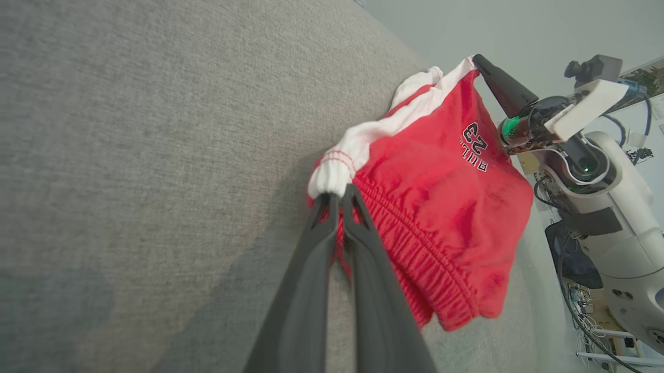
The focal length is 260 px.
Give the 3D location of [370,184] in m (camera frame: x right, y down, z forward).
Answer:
(0.021, 0.003, 0.136)

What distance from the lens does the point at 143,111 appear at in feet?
0.279

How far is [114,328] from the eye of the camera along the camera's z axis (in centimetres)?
6.5

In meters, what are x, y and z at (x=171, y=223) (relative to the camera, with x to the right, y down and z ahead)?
(-0.052, 0.015, 0.081)

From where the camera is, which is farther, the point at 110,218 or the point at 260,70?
the point at 260,70

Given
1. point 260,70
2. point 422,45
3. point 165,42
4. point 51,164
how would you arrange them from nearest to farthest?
point 51,164 < point 165,42 < point 260,70 < point 422,45

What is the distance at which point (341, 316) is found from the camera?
4.50 inches

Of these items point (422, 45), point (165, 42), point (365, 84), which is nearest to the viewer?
point (165, 42)

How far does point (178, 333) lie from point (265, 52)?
12.7 centimetres

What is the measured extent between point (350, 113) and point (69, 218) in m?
0.139

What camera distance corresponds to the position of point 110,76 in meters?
0.081

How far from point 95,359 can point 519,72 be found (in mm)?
1024

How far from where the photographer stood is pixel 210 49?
110 mm

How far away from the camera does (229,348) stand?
82mm

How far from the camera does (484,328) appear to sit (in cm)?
20.0

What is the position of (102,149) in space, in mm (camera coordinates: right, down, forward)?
(-70, -9, 74)

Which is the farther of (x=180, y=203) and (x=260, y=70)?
(x=260, y=70)

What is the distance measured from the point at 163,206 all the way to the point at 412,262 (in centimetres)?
11.4

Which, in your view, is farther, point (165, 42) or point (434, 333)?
point (434, 333)

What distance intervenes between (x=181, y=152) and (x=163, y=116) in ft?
0.047

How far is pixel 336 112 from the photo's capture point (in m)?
0.154

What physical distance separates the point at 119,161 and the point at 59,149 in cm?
1.4

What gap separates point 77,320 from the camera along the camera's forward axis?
61 millimetres
